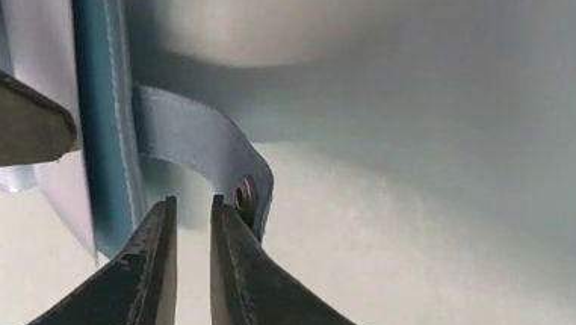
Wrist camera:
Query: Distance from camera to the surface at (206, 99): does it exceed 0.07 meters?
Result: Yes
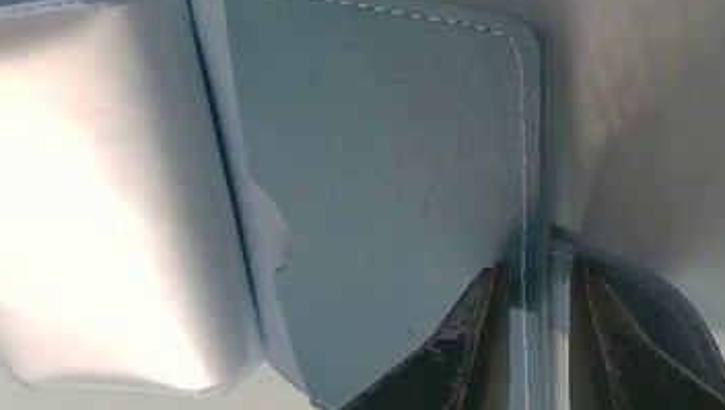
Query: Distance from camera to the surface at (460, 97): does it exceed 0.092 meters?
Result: Yes
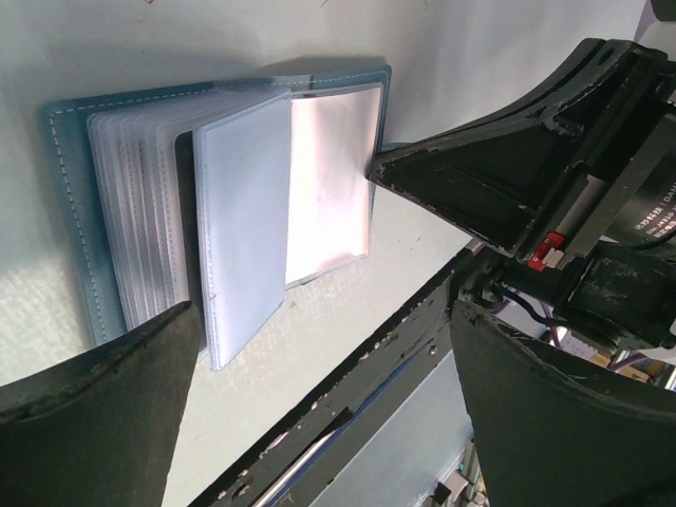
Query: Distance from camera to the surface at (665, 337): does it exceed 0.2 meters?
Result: Yes
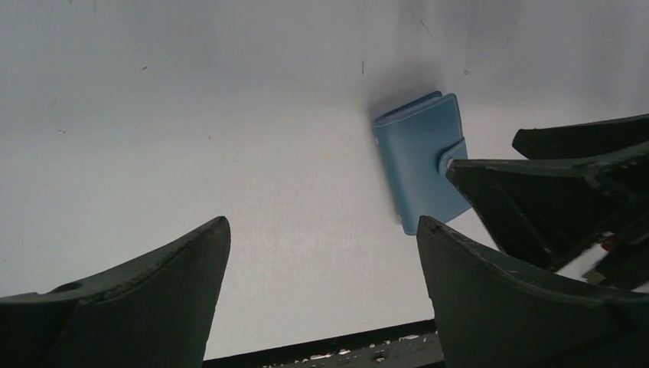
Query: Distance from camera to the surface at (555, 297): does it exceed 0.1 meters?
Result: No
